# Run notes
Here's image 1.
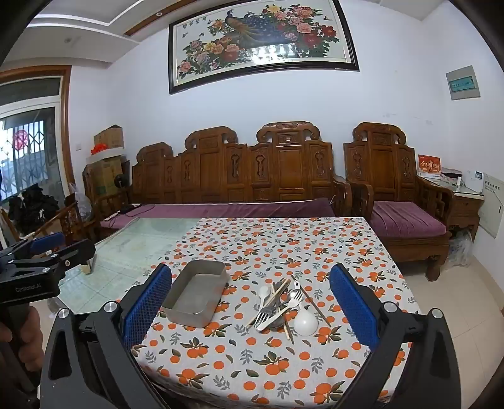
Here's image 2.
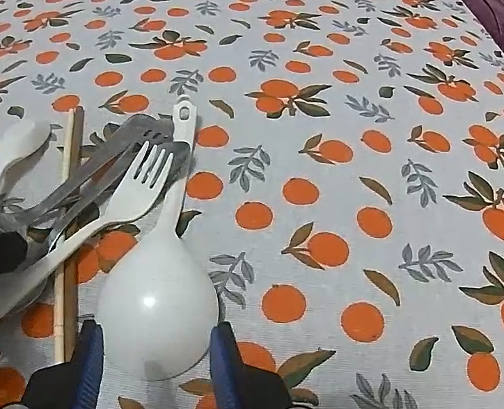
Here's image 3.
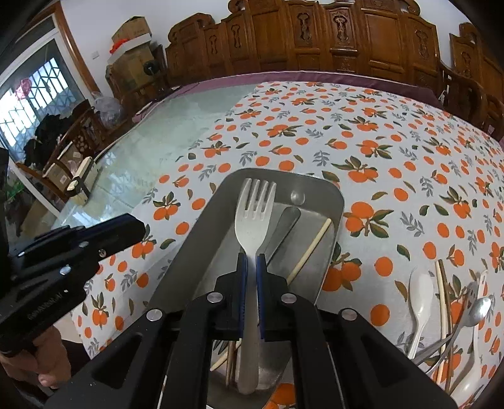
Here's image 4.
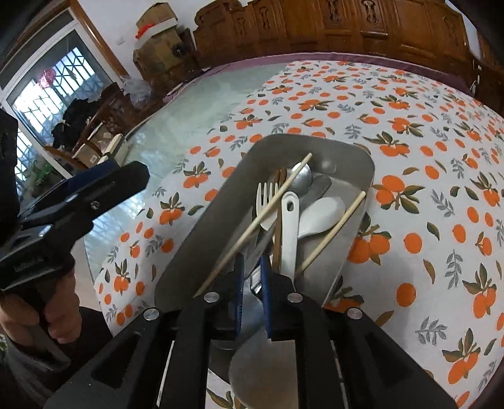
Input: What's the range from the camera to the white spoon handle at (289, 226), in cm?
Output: 16.0 centimetres
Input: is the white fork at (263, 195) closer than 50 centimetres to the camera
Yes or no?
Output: yes
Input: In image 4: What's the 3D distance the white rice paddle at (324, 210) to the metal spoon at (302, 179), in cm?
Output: 5.1 centimetres
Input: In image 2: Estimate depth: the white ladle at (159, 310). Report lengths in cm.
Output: 16.9 centimetres
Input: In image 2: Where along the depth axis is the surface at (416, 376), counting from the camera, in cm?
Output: 17.7 centimetres
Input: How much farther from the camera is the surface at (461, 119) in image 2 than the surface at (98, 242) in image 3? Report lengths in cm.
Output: 21.5 centimetres
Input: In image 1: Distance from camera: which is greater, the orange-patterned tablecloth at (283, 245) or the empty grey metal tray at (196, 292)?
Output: the orange-patterned tablecloth
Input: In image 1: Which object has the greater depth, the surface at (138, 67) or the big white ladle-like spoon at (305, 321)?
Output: the surface at (138, 67)
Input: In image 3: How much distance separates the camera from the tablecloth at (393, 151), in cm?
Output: 23.5 centimetres
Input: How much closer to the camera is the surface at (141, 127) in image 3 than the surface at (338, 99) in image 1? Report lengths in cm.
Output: 67.1 centimetres
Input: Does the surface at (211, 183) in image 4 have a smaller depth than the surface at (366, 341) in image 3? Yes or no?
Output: no
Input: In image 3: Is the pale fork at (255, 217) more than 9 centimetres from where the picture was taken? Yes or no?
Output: yes
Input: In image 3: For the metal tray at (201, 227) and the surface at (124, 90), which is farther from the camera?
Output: the surface at (124, 90)
